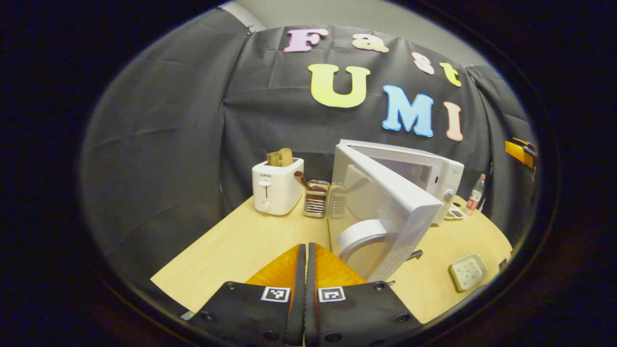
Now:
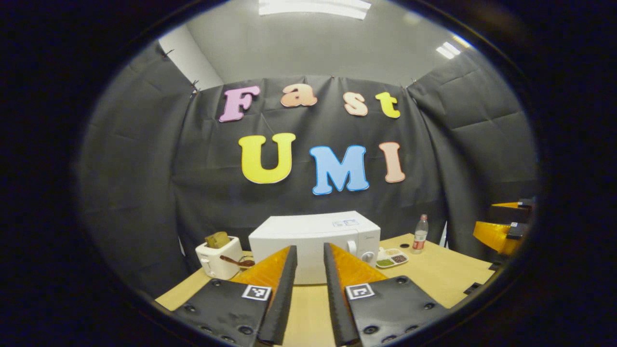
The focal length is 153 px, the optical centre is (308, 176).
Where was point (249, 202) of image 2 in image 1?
[315, 124]
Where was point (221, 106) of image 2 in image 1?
[284, 41]
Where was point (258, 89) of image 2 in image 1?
[325, 31]
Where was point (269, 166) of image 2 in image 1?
[342, 92]
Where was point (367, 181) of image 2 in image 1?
[431, 129]
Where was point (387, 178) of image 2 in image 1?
[448, 134]
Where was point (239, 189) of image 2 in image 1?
[304, 111]
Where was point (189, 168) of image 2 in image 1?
[245, 90]
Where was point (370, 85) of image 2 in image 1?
[434, 54]
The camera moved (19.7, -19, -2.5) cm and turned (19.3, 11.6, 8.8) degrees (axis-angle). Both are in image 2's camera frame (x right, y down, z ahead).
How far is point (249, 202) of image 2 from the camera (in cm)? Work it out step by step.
In image 1: (315, 124)
Lens distortion: too large to triangulate
Depth by eye ≈ 84.7 cm
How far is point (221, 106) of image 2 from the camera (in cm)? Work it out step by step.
In image 1: (284, 41)
Lens distortion: too large to triangulate
Depth by eye ≈ 92.9 cm
